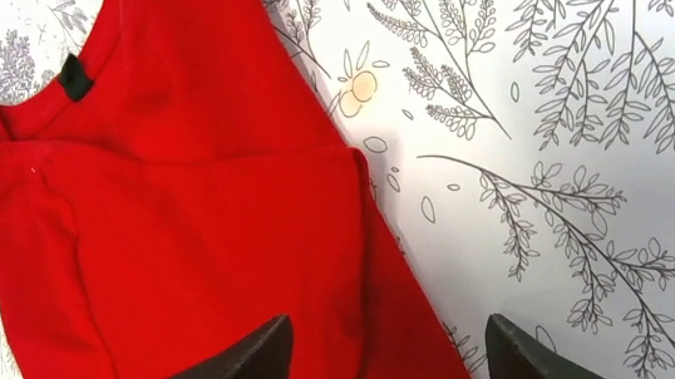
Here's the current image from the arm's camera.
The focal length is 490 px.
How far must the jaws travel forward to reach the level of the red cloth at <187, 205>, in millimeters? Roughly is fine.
~67 millimeters
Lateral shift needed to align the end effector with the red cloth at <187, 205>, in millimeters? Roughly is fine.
left 84 millimeters
